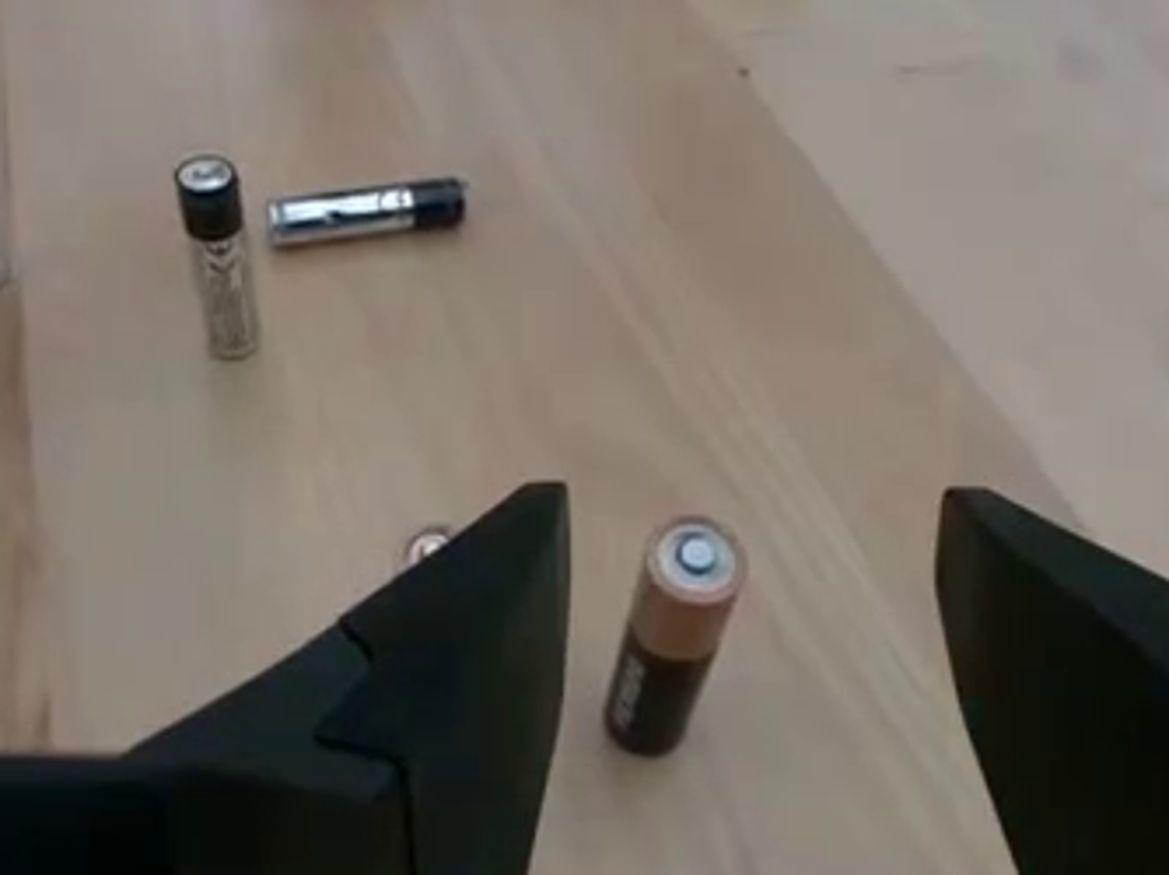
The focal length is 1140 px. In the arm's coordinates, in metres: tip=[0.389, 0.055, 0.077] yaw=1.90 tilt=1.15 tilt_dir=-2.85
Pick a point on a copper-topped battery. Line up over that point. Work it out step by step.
Copper-topped battery: pixel (666, 635)
Going straight down, the gripper lands at: (676, 862)
Offset right in the picture ≈ -0.005 m
Offset up in the picture ≈ 0.016 m
Picture right, in the arm's axes = (cos(yaw), sin(yaw)) = (cos(1.90), sin(1.90)) = (-0.323, 0.946)
Picture up, in the arm's axes = (-sin(yaw), cos(yaw)) = (-0.946, -0.323)
Move = offset right × picture right + offset up × picture up = -0.005 × (-0.323, 0.946) + 0.016 × (-0.946, -0.323) = (-0.014, -0.010) m
Goal = tip + move = (0.389, 0.055) + (-0.014, -0.010) = (0.375, 0.045) m
Distance to move = √((-0.014)² + (-0.010)²) = 0.017 m
Already lined up (within 0.02 m)? 0.017 < 0.02, so yes
